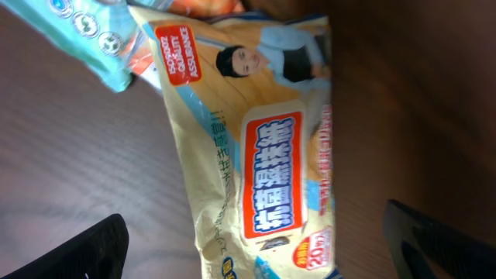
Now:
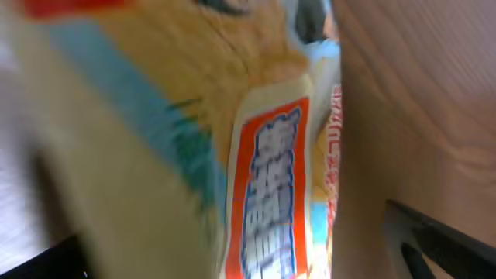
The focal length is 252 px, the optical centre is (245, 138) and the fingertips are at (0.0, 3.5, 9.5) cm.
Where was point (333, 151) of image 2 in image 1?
[324, 147]
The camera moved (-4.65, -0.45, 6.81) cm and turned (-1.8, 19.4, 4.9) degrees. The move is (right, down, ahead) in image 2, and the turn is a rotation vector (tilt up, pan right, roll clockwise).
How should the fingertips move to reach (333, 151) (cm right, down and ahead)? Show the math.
In image 1: (324, 147)
Lens distortion: small
With the camera's turn undone = (324, 147) rotated by (1.8, -19.4, -4.9) degrees = (236, 136)
Parallax in x = 236 - 333 = -97 px
Pixels from centre = 236 - 245 = -9 px
Depth = (focal length * move right - pixels from centre * move ahead) / parallax = (252 * (-4.65) - (-9) * 6.81) / (-97) = (-1171.8 - (-61.29)) / (-97) = -1110.51 / (-97) = 11.4 cm
Right of the camera = (x - centre x) * depth / focal length = (333 - 245) * 11.4 / 252 = 4.0 cm
Down from the camera = (y - centre y) * depth / focal length = (151 - 138) * 11.4 / 252 = 0.6 cm
From the fingertips = (right, down, depth) - fingertips = (4.0, 0.6, 11.4) - (0.0, 3.5, 9.5) = (4.0, -2.9, 1.9) cm
If I closed now, would that point be between the fingertips? no
